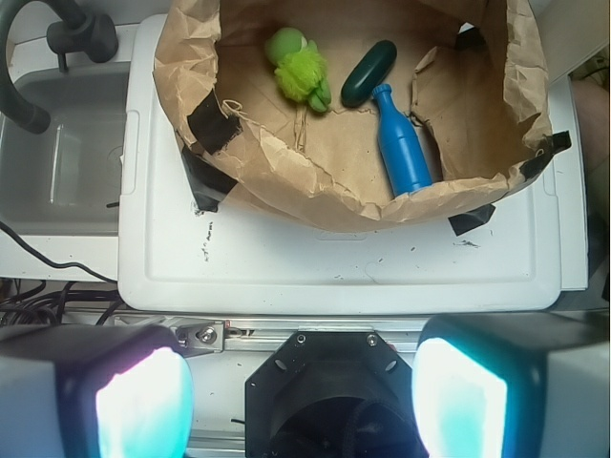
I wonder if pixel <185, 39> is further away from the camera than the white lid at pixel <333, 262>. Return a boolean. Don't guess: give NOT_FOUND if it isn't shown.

False

